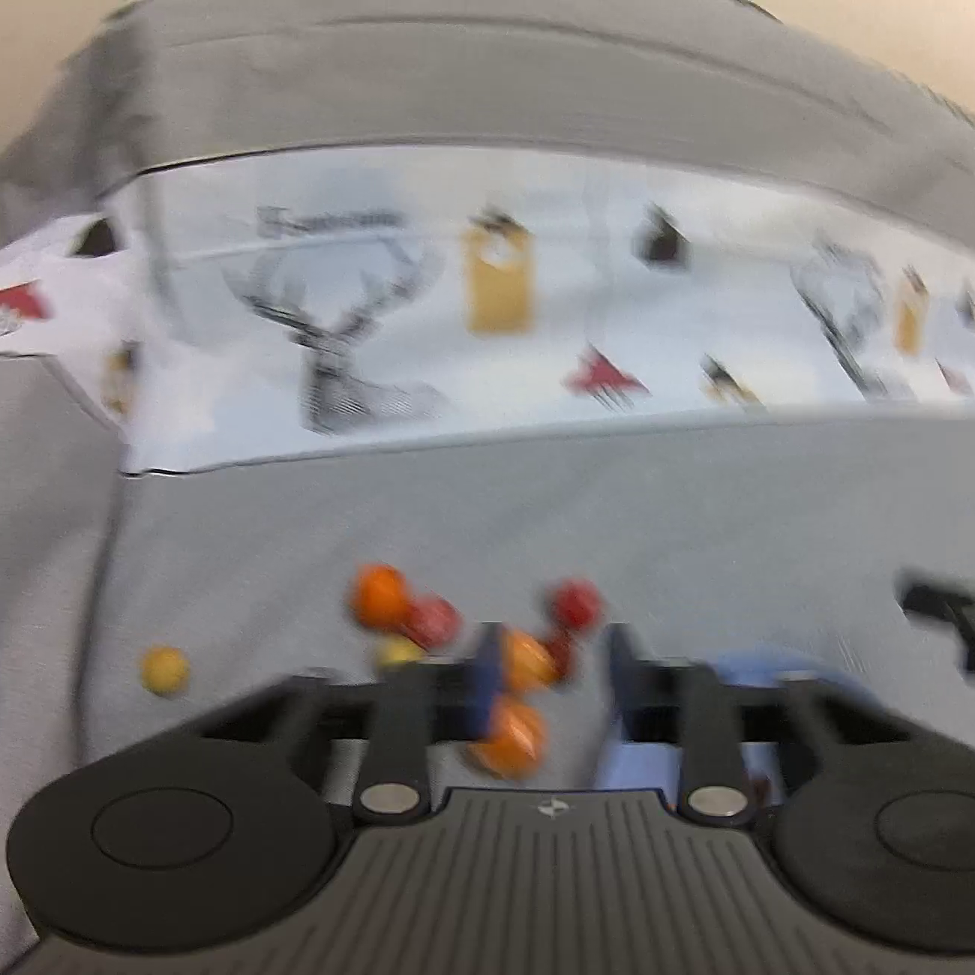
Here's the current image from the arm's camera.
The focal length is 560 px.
Confirm or deny: the red fruit @ (575, 604) is wider than 7 cm.
no
What is the depth value of the red fruit @ (575, 604)? In centimeters, please.
33.4 cm
Distance of the orange @ (379, 601) from the lens? In centimeters, please.
29.9 cm
